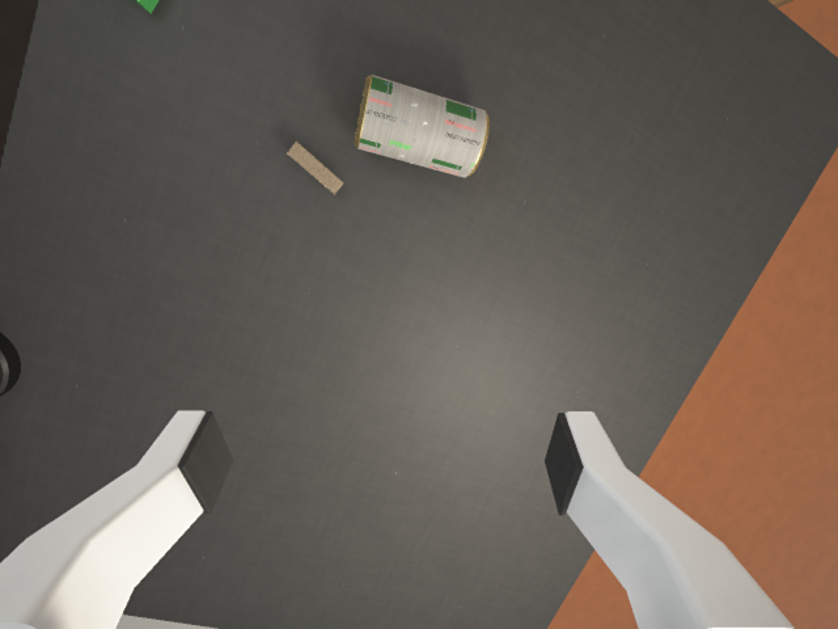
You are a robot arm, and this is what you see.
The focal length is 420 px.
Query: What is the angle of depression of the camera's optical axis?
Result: roughly 71 degrees
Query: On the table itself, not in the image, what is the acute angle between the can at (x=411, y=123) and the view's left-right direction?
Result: roughly 14 degrees
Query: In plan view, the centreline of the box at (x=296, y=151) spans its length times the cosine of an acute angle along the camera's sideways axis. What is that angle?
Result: roughly 41 degrees
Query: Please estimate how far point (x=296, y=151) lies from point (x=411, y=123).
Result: roughly 119 millimeters
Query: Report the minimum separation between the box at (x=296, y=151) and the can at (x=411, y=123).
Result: roughly 35 millimeters
